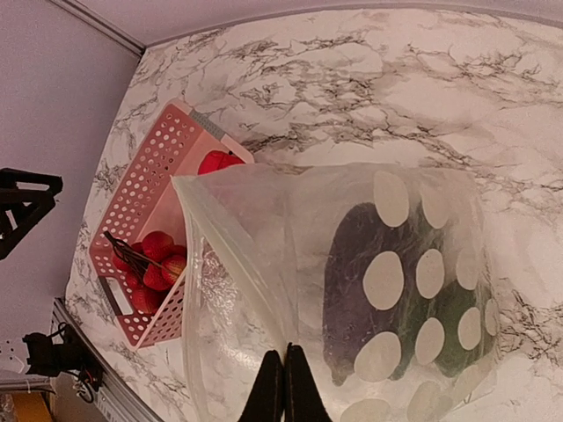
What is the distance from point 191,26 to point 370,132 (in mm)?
495

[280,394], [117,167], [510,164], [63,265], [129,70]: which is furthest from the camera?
[129,70]

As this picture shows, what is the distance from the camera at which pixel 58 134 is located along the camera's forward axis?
1.993 feet

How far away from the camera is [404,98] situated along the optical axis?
314 millimetres

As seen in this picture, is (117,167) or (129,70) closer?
(117,167)

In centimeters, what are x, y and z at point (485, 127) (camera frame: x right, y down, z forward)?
(22.4, -8.6, 26.1)

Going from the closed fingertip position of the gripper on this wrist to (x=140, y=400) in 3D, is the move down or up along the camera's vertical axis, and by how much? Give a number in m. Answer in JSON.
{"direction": "down", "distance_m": 0.286}

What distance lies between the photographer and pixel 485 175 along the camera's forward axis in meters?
0.255

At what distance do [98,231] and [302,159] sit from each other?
0.338m

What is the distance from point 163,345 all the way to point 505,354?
453 millimetres

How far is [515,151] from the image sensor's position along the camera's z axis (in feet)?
0.789

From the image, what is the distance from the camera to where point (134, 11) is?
55.1 cm

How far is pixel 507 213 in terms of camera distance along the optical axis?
0.776 ft

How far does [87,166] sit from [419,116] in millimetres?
763

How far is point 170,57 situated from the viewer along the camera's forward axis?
589 millimetres

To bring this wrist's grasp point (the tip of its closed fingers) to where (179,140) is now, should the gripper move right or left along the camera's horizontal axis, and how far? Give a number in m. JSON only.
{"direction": "left", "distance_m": 0.147}

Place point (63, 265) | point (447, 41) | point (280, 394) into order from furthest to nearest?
point (63, 265)
point (447, 41)
point (280, 394)

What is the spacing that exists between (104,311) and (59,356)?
16.1cm

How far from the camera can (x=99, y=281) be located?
0.403 meters

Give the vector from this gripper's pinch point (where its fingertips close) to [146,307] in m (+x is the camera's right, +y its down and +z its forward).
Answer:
(-0.163, 0.073, 0.255)

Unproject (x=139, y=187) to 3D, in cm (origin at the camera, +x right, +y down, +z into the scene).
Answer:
(-21.2, -3.3, 44.5)

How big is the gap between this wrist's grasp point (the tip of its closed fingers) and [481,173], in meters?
0.279

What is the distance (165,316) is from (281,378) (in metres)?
0.302

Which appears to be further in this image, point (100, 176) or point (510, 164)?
point (100, 176)

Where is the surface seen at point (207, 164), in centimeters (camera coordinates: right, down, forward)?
(-8.1, -5.3, 35.8)

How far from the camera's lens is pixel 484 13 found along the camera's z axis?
0.274 meters

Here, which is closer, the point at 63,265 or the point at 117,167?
the point at 117,167
